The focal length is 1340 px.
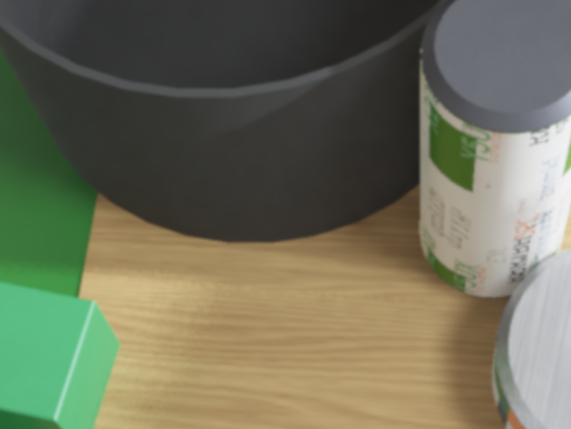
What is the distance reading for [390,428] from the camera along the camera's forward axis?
1.575ft

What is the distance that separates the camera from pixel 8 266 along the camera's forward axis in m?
0.524

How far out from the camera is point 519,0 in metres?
0.395

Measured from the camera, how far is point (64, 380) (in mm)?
453

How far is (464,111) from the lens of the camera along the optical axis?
38.3cm

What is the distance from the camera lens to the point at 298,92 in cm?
41.5

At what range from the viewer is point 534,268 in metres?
0.478

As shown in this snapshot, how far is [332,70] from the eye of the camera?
1.353ft

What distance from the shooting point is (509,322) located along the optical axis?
0.457 meters
